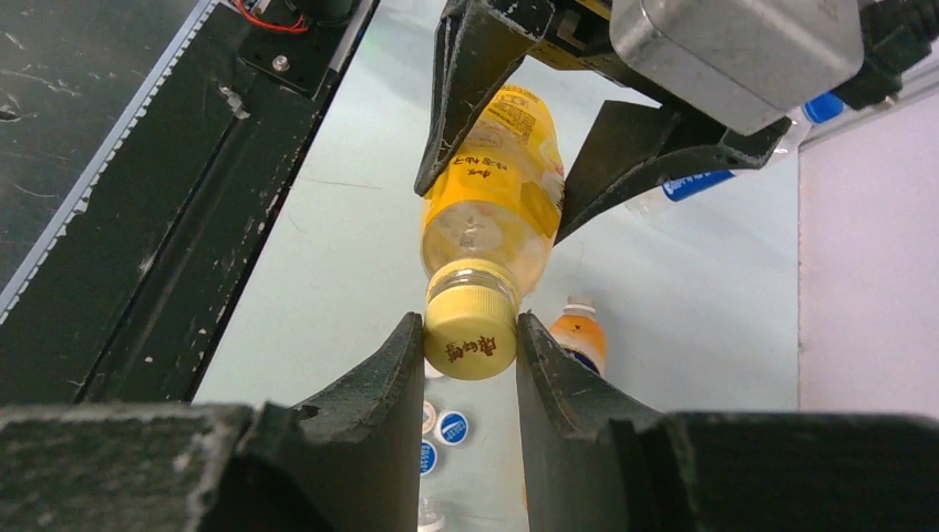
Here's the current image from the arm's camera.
State the distance between the gripper fingertips and the yellow bottle seen at (494, 198). (in cm) Answer in JSON.
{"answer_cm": 5.2}

Tell me the sideways offset of the orange-yellow bottle seen at (578, 335) relative to the end effector. (in cm) Answer in JSON. Count right as positive.
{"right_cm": 9.9}

Determine if the end effector, advanced 9.3 cm along its pointing direction, would still be short of the orange-yellow bottle seen at (578, 335). Answer in JSON.
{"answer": true}

Do you know how far the fingertips are from the yellow cap in cm? Answer in JSON.
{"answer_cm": 1.9}

